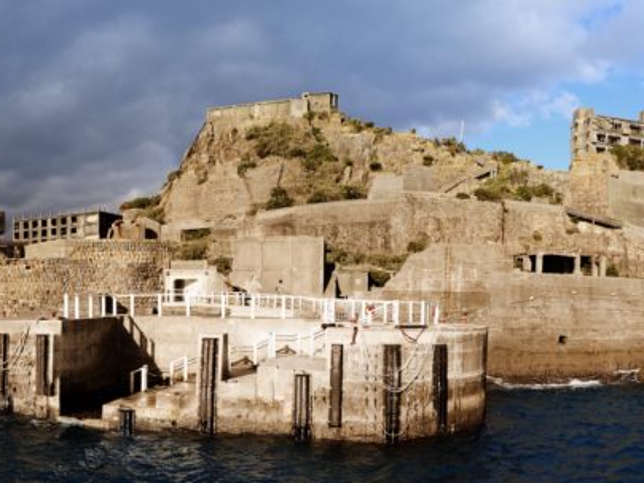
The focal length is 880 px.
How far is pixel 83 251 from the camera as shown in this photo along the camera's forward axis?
175ft

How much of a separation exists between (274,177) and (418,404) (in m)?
51.9

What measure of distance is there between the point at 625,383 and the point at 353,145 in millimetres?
40210

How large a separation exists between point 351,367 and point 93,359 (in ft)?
36.4

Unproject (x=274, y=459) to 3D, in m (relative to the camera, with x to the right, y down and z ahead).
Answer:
(-1.23, 5.91, 24.09)

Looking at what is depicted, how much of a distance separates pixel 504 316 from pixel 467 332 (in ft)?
53.7

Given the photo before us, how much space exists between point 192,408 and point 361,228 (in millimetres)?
33471

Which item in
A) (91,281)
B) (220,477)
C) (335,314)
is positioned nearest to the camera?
(220,477)

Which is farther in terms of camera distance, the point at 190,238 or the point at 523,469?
the point at 190,238

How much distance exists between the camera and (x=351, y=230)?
197ft

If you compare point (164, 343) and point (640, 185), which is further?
point (640, 185)

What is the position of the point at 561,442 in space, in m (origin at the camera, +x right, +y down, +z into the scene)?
(7.83, 6.56, 28.09)

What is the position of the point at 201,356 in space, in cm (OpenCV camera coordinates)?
(-356, 345, 2698)

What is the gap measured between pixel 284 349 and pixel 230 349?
221 cm

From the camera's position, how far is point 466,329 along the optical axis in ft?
88.9

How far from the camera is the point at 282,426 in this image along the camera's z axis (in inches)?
1031

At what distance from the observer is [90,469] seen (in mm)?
24204

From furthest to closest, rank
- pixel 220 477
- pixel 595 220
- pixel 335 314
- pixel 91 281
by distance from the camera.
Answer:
pixel 595 220 > pixel 91 281 > pixel 335 314 > pixel 220 477

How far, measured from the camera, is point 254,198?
250ft

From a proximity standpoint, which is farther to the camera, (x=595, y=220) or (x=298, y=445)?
(x=595, y=220)

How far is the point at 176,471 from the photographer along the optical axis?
2364 cm

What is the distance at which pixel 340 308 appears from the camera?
118ft

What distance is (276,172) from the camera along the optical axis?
76033 mm
